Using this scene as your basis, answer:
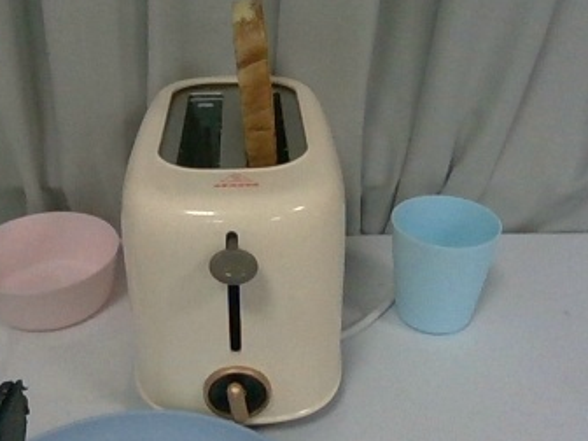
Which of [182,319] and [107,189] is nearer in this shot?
[182,319]

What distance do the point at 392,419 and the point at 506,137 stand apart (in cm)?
25.4

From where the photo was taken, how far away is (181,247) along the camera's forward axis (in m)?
0.363

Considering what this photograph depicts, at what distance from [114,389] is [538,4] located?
398 mm

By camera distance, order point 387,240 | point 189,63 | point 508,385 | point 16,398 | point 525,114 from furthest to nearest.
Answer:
1. point 387,240
2. point 525,114
3. point 189,63
4. point 508,385
5. point 16,398

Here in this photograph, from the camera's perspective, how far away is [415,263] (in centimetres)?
49.1

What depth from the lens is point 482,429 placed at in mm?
444

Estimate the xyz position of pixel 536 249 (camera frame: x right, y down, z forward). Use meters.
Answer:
(0.209, 0.025, 0.626)

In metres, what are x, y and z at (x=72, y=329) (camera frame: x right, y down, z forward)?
(-0.166, 0.082, 0.509)

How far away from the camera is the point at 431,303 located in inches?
19.84

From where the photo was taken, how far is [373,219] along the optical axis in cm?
62.4

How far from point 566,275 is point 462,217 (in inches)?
5.00

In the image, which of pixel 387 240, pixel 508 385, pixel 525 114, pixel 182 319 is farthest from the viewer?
pixel 387 240

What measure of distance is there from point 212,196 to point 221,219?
1.5 centimetres

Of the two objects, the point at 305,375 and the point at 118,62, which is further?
the point at 118,62

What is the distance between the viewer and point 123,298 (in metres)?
0.542

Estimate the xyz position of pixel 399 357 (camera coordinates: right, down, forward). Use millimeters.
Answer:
(74, 97, 499)

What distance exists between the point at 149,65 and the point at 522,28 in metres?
0.273

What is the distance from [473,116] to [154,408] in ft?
1.083

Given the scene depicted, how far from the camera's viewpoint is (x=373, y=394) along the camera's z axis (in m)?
0.465

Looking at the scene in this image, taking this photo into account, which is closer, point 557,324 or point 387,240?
point 557,324

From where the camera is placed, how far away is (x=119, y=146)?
553 millimetres

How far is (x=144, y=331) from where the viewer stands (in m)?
0.398
